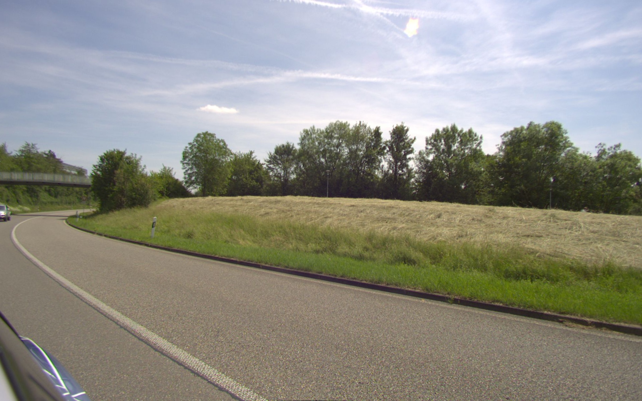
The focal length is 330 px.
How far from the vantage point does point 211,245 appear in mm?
11586

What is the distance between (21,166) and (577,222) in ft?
327

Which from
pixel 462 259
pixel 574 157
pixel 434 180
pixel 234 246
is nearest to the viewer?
pixel 462 259

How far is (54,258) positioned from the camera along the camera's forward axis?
10.0 meters

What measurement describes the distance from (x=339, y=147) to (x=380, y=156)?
5697 mm

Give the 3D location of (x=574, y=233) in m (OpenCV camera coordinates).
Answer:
(7.31, 0.92, 9.44)

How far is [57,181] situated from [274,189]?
34872 millimetres

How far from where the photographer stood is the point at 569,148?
3409 centimetres

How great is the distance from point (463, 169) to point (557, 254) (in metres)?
33.2

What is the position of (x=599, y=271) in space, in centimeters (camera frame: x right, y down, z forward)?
(560, 139, 660)

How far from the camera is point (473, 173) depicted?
37.6 metres

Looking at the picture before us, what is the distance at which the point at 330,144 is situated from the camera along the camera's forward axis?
5262 centimetres

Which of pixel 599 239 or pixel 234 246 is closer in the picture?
pixel 599 239

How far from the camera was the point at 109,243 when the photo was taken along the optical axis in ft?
49.4

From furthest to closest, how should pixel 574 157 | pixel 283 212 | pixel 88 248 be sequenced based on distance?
pixel 574 157 > pixel 283 212 > pixel 88 248

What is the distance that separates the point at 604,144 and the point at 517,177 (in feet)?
34.2

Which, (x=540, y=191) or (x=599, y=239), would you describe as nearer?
(x=599, y=239)

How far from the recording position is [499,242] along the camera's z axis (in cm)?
925

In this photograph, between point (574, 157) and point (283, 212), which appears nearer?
point (283, 212)

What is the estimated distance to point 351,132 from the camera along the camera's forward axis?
46.9 metres

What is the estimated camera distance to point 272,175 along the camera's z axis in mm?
56438

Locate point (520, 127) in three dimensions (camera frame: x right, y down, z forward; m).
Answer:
(21.63, -7.40, 35.27)

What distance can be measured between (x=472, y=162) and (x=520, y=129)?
5.50m
